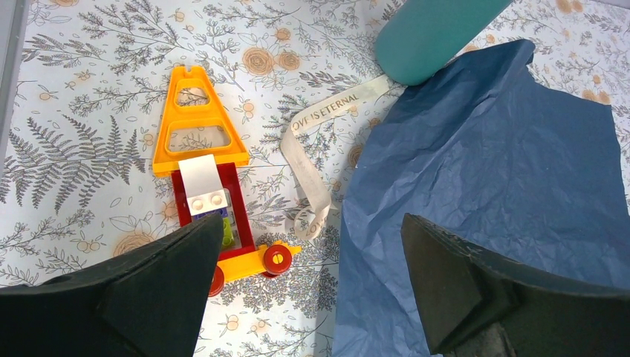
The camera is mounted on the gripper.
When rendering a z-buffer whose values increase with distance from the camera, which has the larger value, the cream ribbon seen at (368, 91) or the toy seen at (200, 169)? the cream ribbon
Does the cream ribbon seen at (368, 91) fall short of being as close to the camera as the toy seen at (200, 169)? yes
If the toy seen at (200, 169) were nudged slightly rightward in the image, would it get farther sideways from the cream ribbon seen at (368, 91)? no
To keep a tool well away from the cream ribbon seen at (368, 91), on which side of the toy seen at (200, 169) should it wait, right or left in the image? left
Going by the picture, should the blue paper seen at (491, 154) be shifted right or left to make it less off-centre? left
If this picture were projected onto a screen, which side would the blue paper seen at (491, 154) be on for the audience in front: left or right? right
